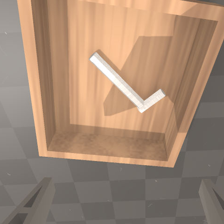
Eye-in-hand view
Report the depth value at the hex key seen at column 124, row 85. In m, please.

0.128

Need depth of point column 189, row 156 from the camera. In m, please.

0.172

How long would a straight line from point column 141, row 50 to the hex key seen at column 124, row 85 be? In m, please.

0.023

Which is farther from the spot the photo was taken from, point column 136, row 102 or point column 214, row 170?

point column 214, row 170

What's the depth to the tray seen at column 137, row 55? In m, please.

0.122

